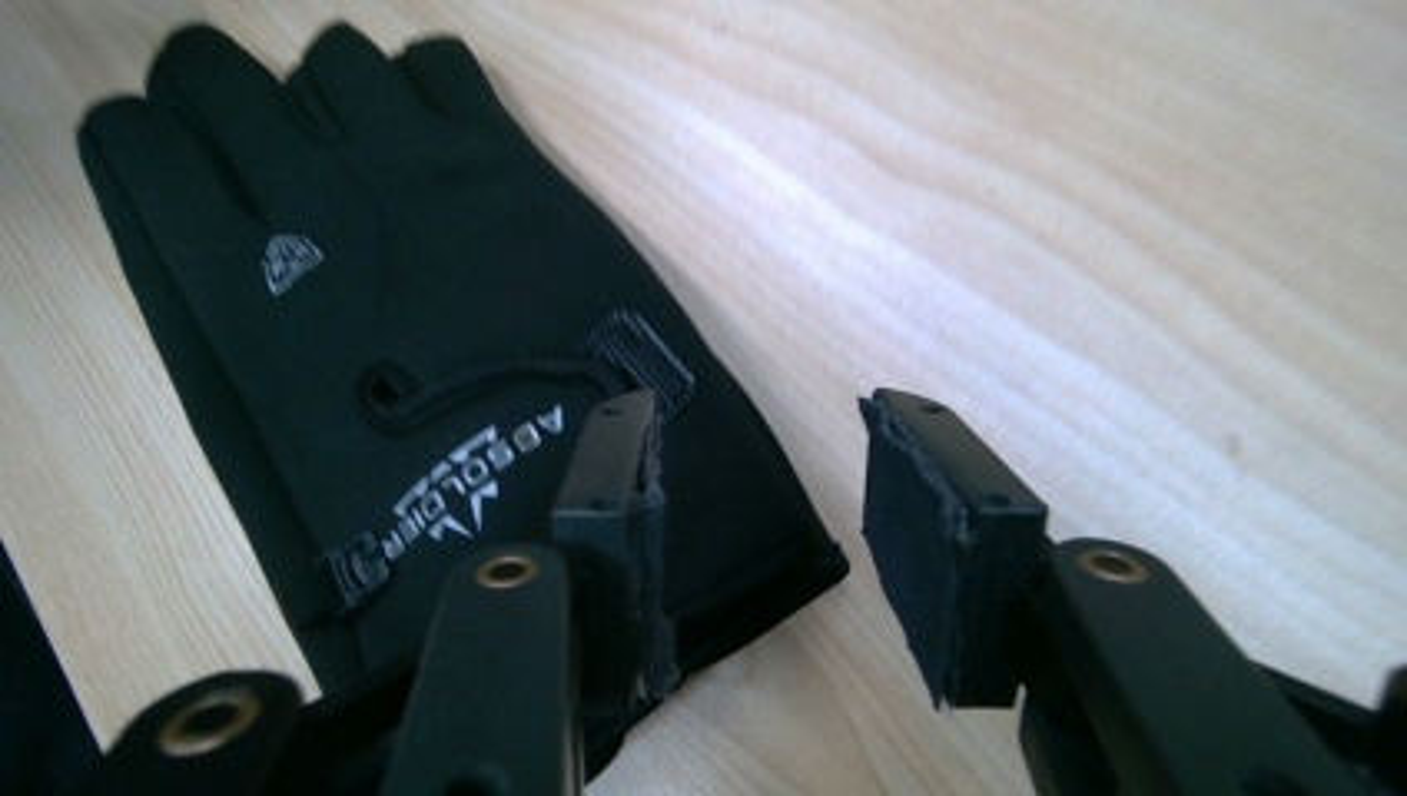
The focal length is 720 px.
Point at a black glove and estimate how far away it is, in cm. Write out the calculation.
Location: (403, 303)
Edge pixels: (223, 476), (625, 243)
Apparent size = sqrt((625 - 223)^2 + (476 - 243)^2) = 465 px
Real size ≈ 10.7 cm
Depth = focal length * real size / apparent size = 720 * 10.7 / 465 = 16.6 cm
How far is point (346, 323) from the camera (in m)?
0.17
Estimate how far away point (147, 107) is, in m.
0.21
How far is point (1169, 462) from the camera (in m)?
0.15
